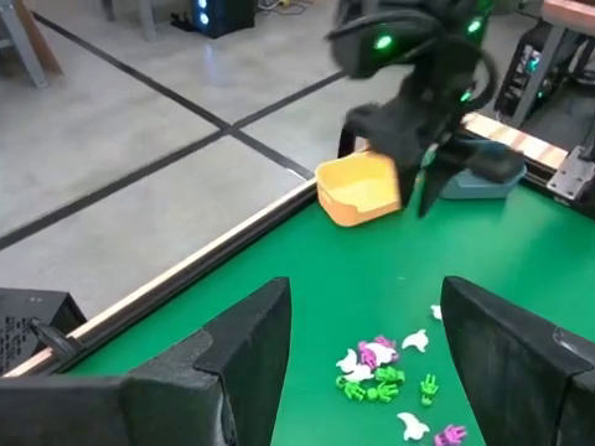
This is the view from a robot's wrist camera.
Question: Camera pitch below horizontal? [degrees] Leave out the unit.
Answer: 45

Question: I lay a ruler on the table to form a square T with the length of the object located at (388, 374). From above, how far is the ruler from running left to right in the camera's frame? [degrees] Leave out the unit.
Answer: 87

